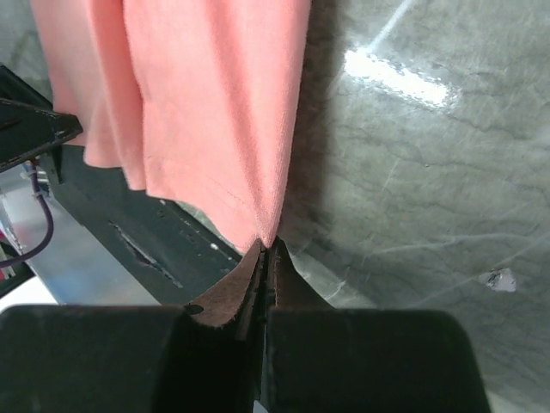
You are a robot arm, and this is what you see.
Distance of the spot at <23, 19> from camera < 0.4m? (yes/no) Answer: yes
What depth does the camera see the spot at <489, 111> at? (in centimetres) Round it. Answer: 9
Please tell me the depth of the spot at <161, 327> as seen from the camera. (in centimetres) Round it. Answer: 3
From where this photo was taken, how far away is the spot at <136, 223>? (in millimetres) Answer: 264
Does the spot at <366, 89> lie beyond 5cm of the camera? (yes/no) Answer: yes
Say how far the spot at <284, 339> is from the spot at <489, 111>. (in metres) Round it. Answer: 0.09
